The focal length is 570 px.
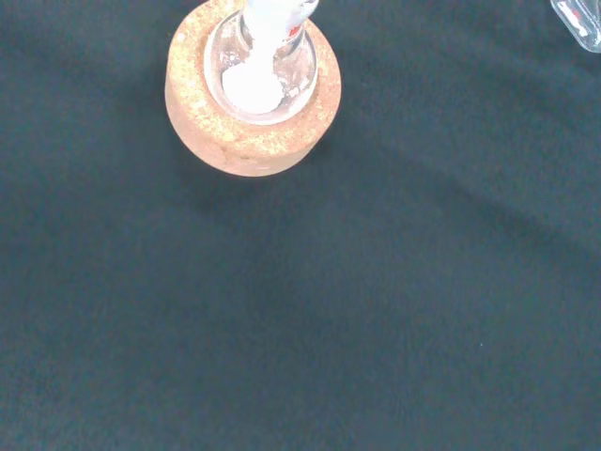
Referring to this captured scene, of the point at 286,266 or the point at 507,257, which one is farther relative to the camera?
the point at 507,257

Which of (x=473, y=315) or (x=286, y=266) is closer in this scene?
(x=286, y=266)

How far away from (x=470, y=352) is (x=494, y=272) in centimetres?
4.4

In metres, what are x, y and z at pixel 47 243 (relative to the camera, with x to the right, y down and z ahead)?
(-0.106, 0.007, 0.240)

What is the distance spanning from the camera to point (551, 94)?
34.1cm

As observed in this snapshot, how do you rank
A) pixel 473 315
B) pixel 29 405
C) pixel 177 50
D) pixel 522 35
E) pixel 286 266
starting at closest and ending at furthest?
1. pixel 29 405
2. pixel 177 50
3. pixel 286 266
4. pixel 473 315
5. pixel 522 35

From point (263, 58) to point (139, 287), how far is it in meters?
0.11

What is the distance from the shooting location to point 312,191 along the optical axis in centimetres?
28.1

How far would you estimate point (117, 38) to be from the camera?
27.0 cm

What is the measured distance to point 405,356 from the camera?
0.903 ft

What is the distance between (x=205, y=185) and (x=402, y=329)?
4.60 inches

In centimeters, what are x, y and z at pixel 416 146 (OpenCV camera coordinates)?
(6.0, -4.3, 30.5)

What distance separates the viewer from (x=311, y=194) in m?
0.28

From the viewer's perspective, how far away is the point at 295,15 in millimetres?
202

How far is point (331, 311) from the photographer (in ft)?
0.89

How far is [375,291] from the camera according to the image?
0.914 ft

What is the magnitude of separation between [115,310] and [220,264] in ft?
0.16
